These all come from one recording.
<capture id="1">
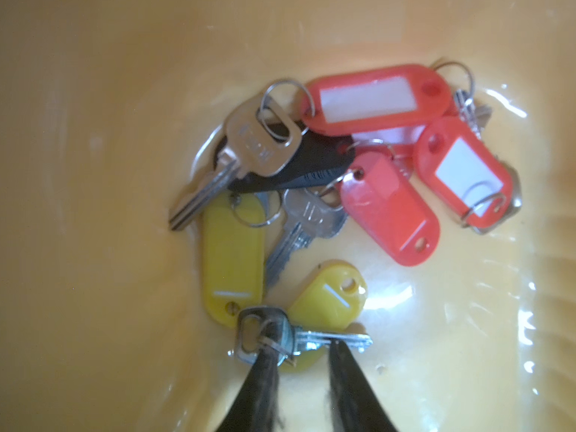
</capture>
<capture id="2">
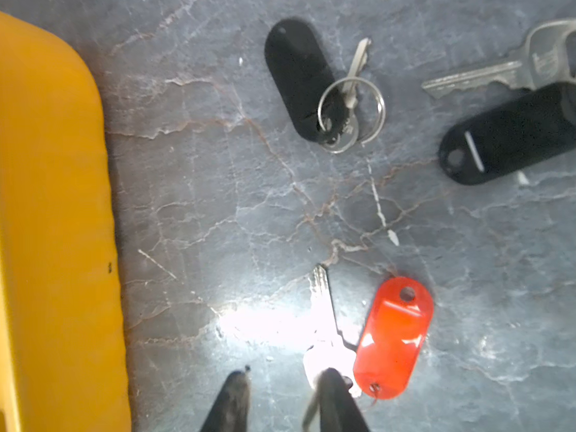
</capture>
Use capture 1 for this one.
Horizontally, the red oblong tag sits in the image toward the right.
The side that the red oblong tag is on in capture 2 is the right.
